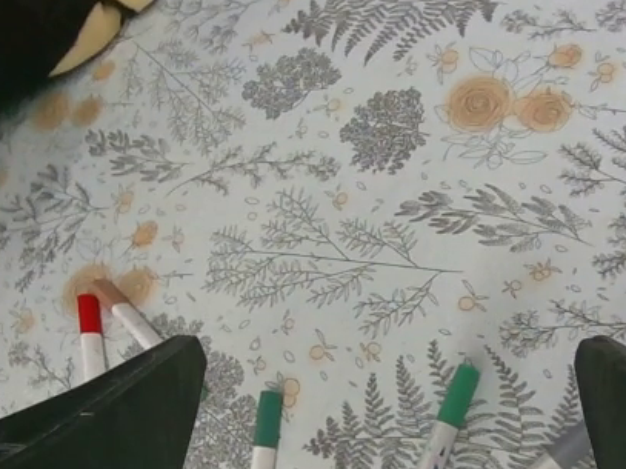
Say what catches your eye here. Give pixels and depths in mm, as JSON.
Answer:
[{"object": "red cap", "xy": [88, 314], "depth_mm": 453}, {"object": "grey cap", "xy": [569, 449], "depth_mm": 285}]

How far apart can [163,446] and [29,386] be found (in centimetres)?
36.9

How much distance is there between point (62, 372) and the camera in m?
0.450

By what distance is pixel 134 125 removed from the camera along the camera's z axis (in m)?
0.525

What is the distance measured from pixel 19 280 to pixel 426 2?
35.0 centimetres

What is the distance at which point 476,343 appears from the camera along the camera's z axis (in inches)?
13.25

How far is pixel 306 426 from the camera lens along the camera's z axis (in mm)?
359

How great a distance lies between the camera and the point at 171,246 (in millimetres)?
457

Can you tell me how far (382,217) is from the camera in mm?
394

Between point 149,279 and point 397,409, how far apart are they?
19.7 centimetres

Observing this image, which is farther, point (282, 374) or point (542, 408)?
point (282, 374)

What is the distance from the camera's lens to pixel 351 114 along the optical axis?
43.8 centimetres

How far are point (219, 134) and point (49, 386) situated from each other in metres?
0.202

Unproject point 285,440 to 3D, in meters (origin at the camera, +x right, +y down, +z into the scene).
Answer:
(-0.014, 0.112, 0.361)

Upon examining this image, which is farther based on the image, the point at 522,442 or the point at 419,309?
the point at 419,309

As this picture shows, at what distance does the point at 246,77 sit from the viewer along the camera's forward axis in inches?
19.45

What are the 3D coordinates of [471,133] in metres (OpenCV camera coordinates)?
(0.095, -0.060, 0.392)

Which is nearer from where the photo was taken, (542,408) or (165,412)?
(165,412)
